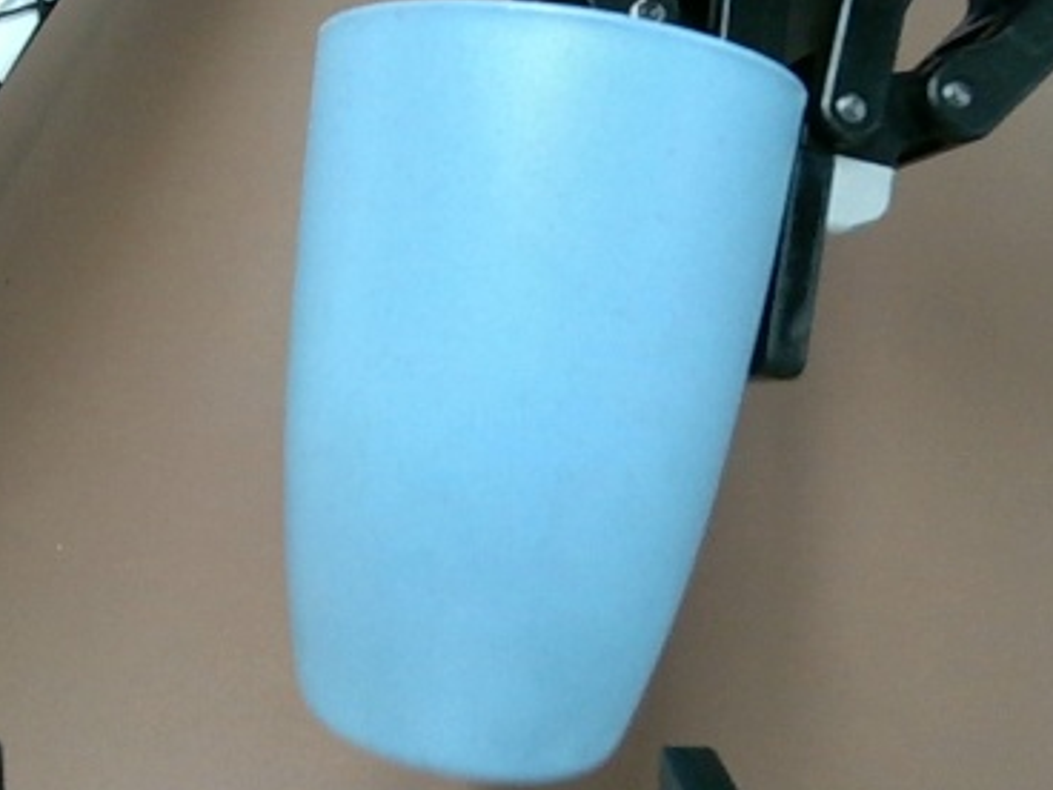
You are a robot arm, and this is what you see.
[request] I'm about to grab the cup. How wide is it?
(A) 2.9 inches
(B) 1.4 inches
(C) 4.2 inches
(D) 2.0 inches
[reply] A
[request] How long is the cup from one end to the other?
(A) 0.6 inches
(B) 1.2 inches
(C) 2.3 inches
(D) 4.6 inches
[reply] D
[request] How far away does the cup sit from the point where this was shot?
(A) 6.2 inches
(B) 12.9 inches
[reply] A
